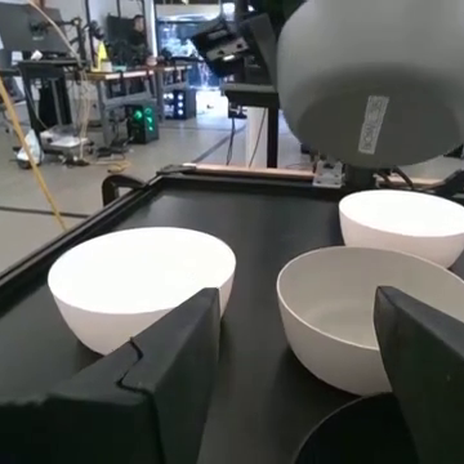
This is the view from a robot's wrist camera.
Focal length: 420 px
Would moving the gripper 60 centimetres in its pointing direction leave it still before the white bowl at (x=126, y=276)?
no
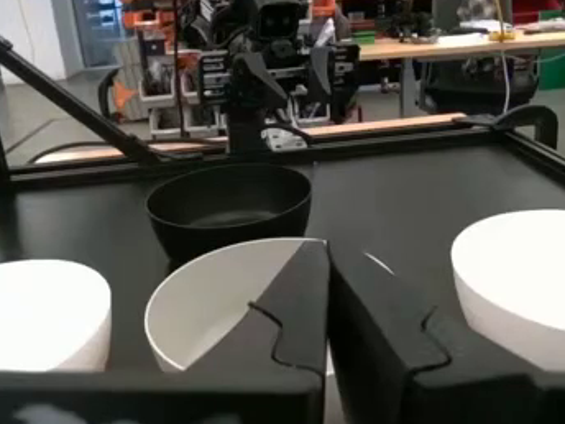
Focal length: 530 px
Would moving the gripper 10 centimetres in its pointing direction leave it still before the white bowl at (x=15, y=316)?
yes
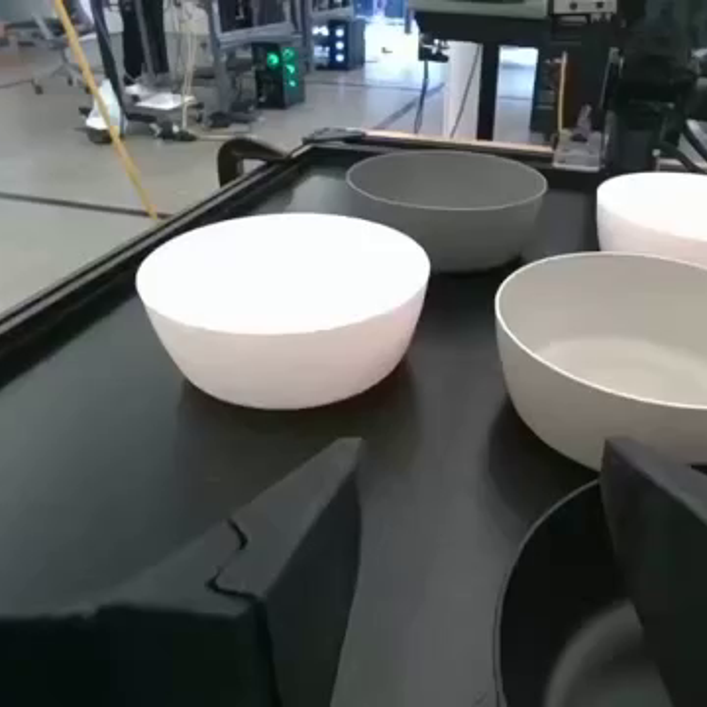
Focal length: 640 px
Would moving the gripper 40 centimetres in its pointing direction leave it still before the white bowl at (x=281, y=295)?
no
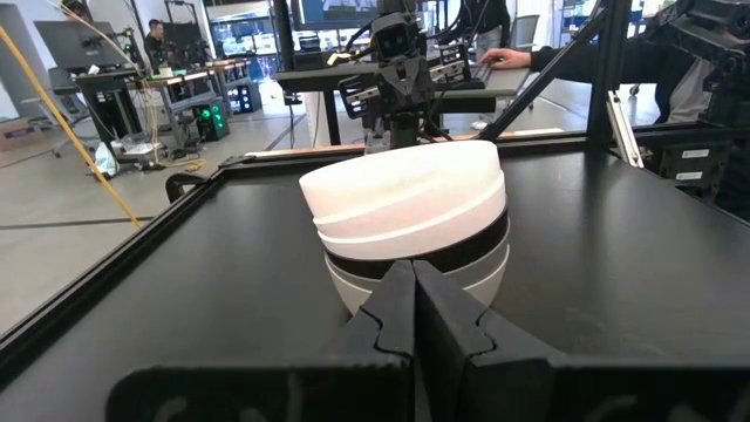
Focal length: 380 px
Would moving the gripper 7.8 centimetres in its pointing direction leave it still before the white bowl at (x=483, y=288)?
yes
